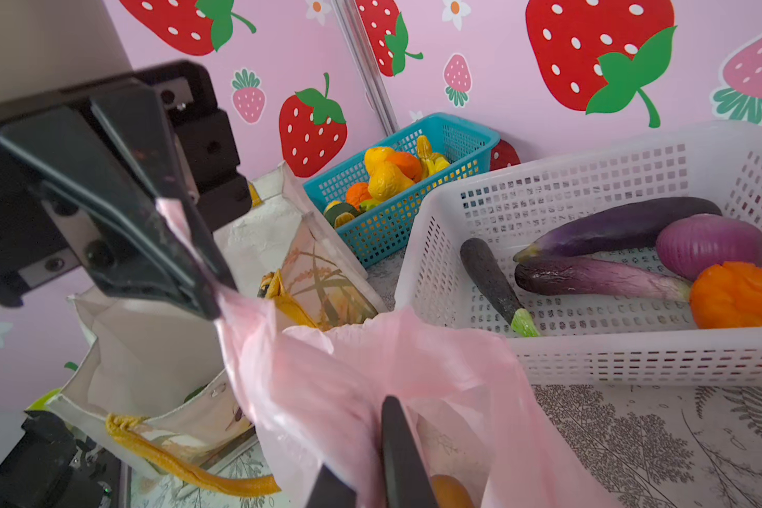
1. Which direction, right or left, would you tug the purple toy onion to get it nearer the middle of the image?
left
2. Which of the gripper's sides, left or right, faces the purple toy onion from the wrist camera's view?
right
